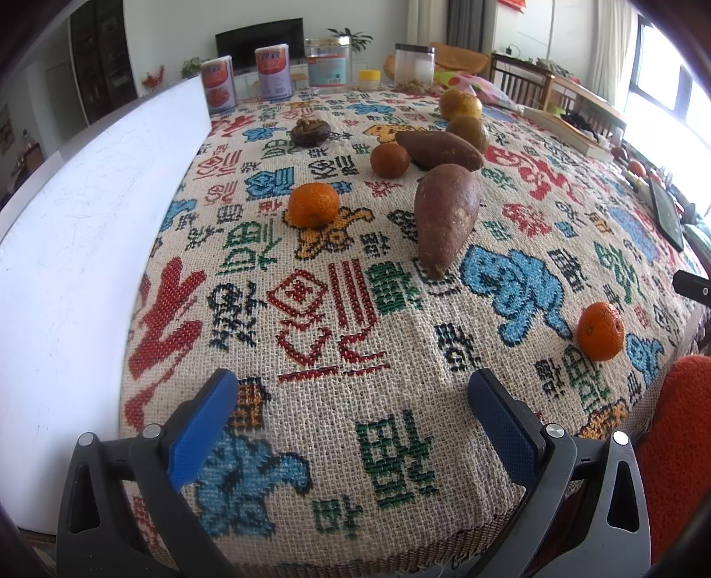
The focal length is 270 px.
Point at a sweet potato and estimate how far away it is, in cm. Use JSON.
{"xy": [448, 195], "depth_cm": 13.6}
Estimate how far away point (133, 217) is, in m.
0.139
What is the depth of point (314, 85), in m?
0.428
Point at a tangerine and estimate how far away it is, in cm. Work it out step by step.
Position in the image: (314, 203)
Edges: (287, 205), (339, 205)
Size in pixels = 339 - 287 = 52 px
Actual size ≈ 3.3 cm
Distance = focal length · actual size / size in pixels = 270 · 3.3 / 52 = 17.1 cm
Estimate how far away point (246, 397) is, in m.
0.108
